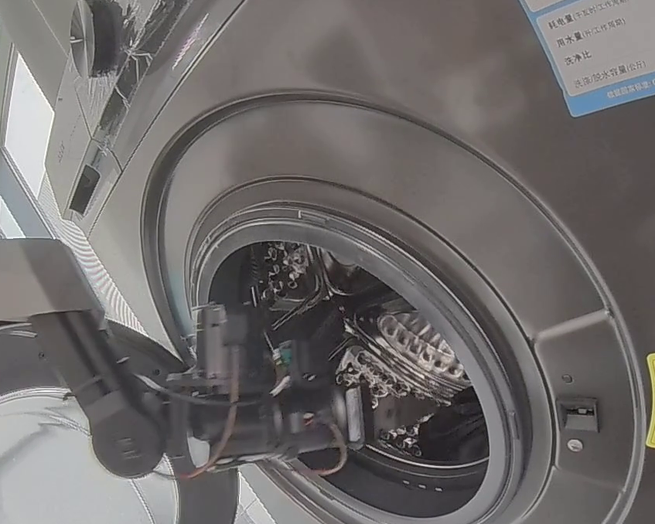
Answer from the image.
Q: Depth of point (467, 146) from the viewer? Answer in millimeters. A rough figure will do. Reply in plain English.
A: Roughly 167 mm.
Q: What's the depth of point (262, 194) in this frame? Answer in millimeters. A rough figure will do. Reply in plain English.
A: Maybe 265 mm.
Q: What's the camera's distance to point (612, 329)? Answer in millimeters. A rough figure will do. Reply in plain English.
A: The depth is 157 mm.
Q: So how far away from us is point (218, 129) in this picture? Answer in millimeters. A rough figure will do. Reply in plain English.
A: The depth is 251 mm.
Q: Please report the distance between the lens and point (550, 457). Answer in millimeters. A rough figure will do. Reply in plain English.
A: Roughly 203 mm.
